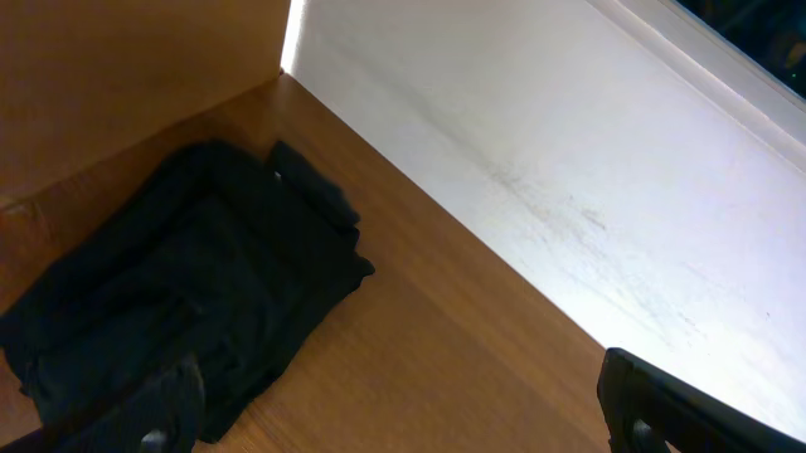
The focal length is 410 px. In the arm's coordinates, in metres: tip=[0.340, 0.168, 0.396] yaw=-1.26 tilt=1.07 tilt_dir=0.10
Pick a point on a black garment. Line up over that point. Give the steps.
Black garment: at (210, 274)
Where the gripper would land: below the picture
Error right in the picture ≈ -0.083 m
Error up in the picture ≈ 0.162 m
Picture right, in the arm's axes = (cos(yaw), sin(yaw)) = (cos(-1.26), sin(-1.26)) = (0.306, -0.952)
Picture up, in the arm's axes = (-sin(yaw), cos(yaw)) = (0.952, 0.306)
Move = error right × picture right + error up × picture up = -0.083 × (0.306, -0.952) + 0.162 × (0.952, 0.306) = (0.129, 0.129) m
New position = tip + move = (0.340, 0.168) + (0.129, 0.129) = (0.469, 0.297) m
Distance to move = √(0.129² + 0.129²) = 0.182 m
Lined up before moving (within 0.02 m)? 0.182 ≥ 0.02, so no
